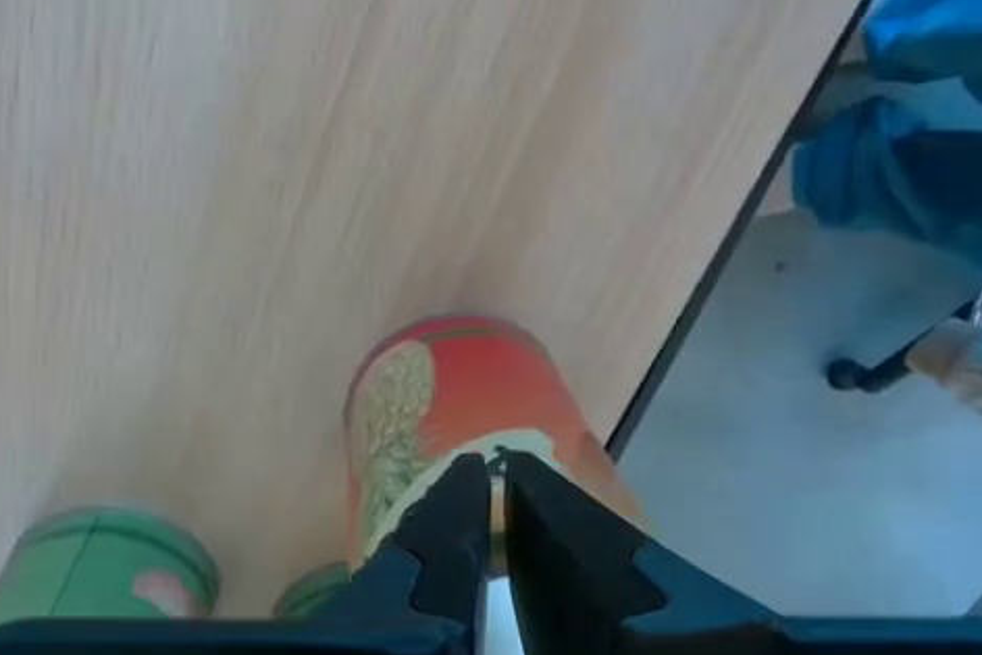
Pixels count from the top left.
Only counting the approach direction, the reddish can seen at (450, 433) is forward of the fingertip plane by 1.3 in.
